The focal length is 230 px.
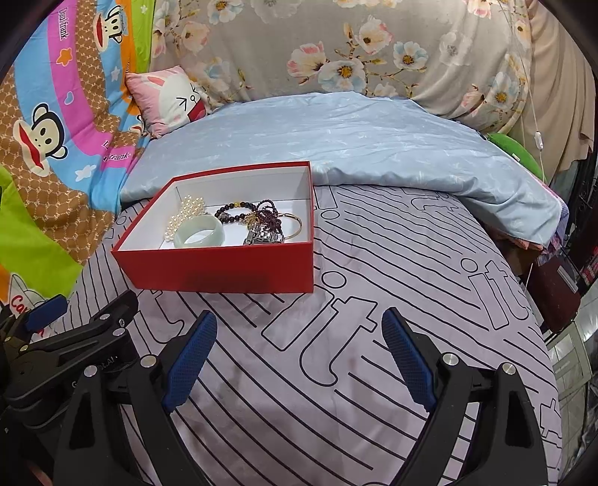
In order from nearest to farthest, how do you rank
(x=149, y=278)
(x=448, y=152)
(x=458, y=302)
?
1. (x=458, y=302)
2. (x=149, y=278)
3. (x=448, y=152)

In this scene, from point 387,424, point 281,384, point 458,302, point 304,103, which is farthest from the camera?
point 304,103

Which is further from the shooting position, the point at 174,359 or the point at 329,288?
the point at 329,288

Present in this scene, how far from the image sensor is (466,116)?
0.76 m

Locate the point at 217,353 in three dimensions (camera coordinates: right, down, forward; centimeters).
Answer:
(-7.5, 9.2, 18.8)

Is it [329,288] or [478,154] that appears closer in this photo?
[329,288]

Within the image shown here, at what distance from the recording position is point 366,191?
1.206ft

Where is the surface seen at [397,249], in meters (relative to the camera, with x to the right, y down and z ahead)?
(0.119, -0.003, 0.266)

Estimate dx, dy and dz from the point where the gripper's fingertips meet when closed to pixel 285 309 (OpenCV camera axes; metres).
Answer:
(-0.015, 0.019, 0.089)

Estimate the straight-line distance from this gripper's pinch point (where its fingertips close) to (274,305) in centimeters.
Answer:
9.8

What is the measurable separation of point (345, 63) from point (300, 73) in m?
0.21

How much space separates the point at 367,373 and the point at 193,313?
0.585 feet

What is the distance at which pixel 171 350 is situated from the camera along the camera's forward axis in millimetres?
72

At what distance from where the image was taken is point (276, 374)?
174 millimetres

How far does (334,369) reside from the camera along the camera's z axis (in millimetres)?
174

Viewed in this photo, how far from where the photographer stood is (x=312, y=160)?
38.4 centimetres

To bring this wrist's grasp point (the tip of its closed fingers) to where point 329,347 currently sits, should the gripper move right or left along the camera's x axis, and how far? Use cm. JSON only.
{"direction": "right", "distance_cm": 2.4}

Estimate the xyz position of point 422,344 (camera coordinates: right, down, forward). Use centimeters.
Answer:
(4.5, 3.4, 7.2)

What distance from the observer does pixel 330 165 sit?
0.37 metres

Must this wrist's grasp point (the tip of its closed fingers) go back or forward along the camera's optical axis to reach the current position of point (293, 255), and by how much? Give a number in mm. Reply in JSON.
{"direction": "forward", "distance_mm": 64}

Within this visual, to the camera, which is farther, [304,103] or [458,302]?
[304,103]

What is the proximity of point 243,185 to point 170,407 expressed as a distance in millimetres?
333

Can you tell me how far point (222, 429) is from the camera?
0.14 metres

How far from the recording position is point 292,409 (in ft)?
0.50

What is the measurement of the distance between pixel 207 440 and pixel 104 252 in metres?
0.35

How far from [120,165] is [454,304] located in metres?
0.73

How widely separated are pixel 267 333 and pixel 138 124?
0.86m
